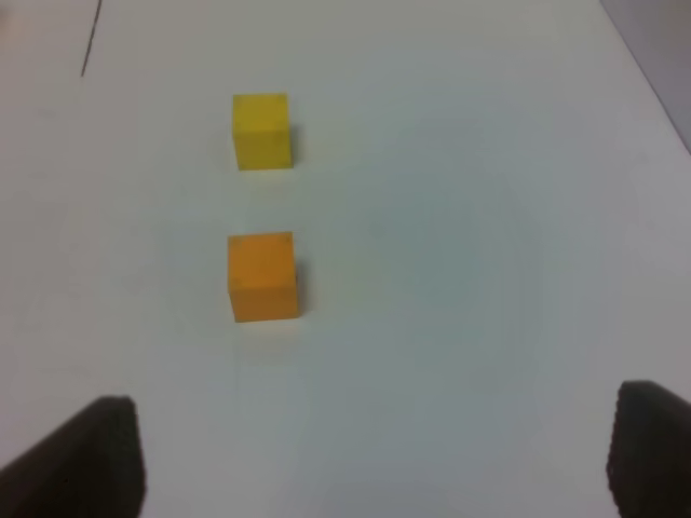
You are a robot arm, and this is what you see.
### Could you tell me whether the orange cube @ (261, 277) would fit into a gap 19 mm wide?
No

### Which sits closer to the camera, the yellow cube @ (261, 131) or the orange cube @ (261, 277), in this frame?
The orange cube

